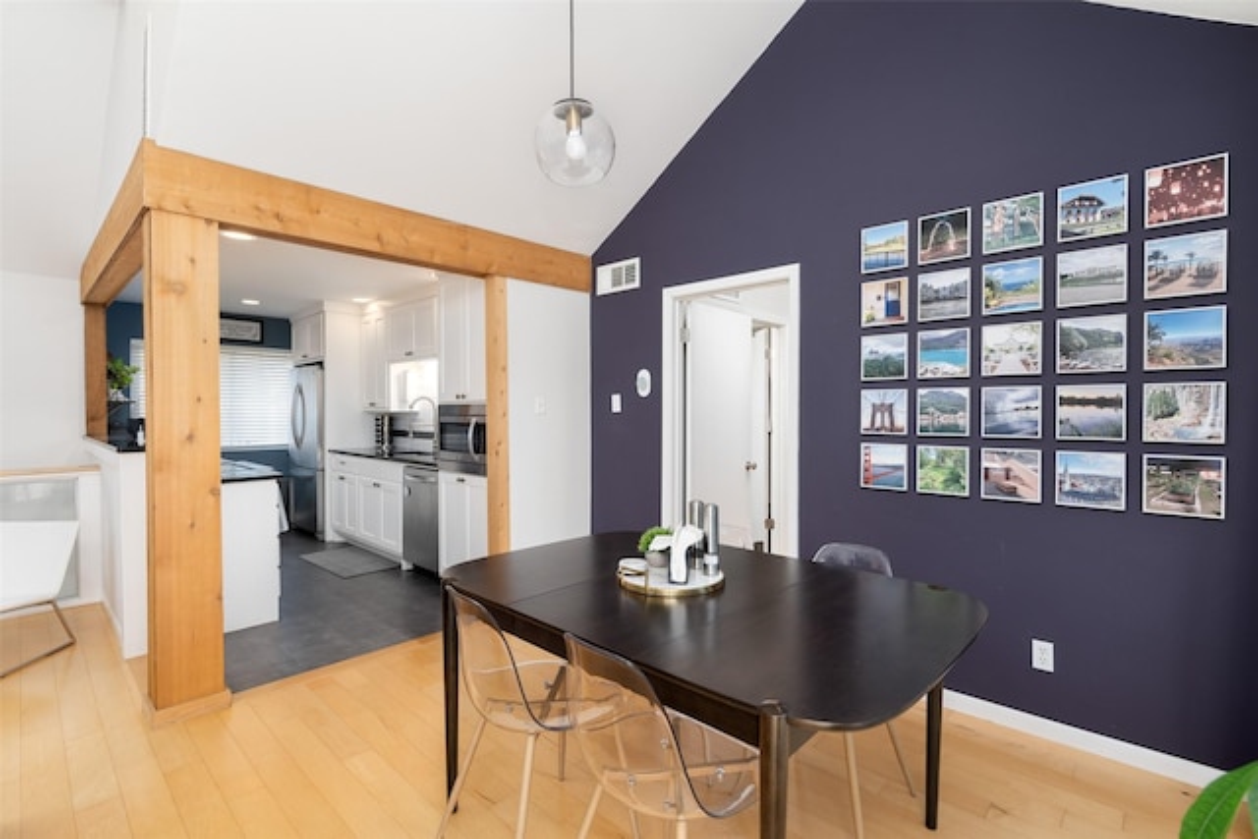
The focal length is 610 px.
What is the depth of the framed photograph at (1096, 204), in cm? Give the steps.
Edge pixels: (1057, 208), (1128, 208)
Real size ≈ 26.5 cm
Size in pixels = 1128 − 1057 = 71 px
Depth = focal length × real size ÷ size in pixels = 610 × 26.5 ÷ 71 = 227.7 cm
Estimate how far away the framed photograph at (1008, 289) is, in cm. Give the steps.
Edge pixels: (982, 286), (1042, 286)
Real size ≈ 24.7 cm
Size in pixels = 1042 − 982 = 60 px
Depth = focal length × real size ÷ size in pixels = 610 × 24.7 ÷ 60 = 251.1 cm
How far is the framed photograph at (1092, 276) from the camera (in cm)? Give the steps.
Edge pixels: (1056, 276), (1127, 276)
Real size ≈ 26.6 cm
Size in pixels = 1127 − 1056 = 71 px
Depth = focal length × real size ÷ size in pixels = 610 × 26.6 ÷ 71 = 228.5 cm
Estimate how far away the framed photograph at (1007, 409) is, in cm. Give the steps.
Edge pixels: (980, 412), (1041, 412)
Real size ≈ 24.8 cm
Size in pixels = 1041 − 980 = 61 px
Depth = focal length × real size ÷ size in pixels = 610 × 24.8 ÷ 61 = 248.0 cm
